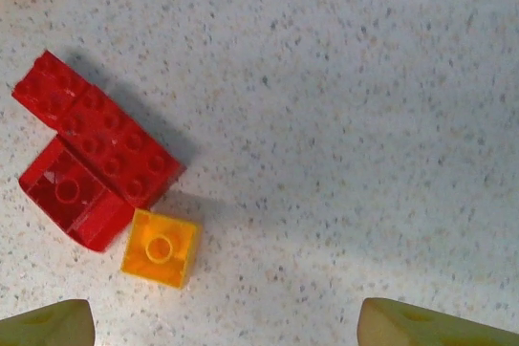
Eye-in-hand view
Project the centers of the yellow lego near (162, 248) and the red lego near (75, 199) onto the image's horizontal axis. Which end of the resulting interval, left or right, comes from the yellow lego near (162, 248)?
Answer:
right
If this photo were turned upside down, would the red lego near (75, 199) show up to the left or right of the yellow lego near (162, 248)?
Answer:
right
